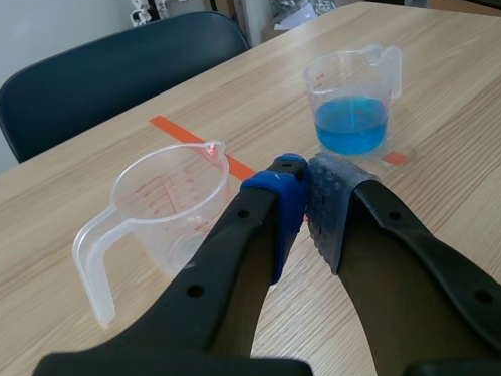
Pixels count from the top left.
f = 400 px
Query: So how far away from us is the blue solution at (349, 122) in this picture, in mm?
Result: approximately 396 mm
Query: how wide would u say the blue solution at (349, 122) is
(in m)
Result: approximately 0.072 m
